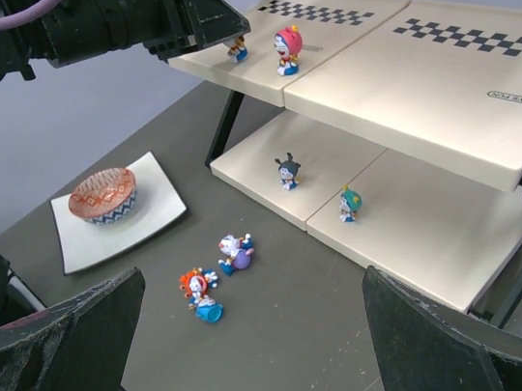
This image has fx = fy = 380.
The gap between the jaw tips and the toy located at column 288, row 41 is about 30.6 centimeters.
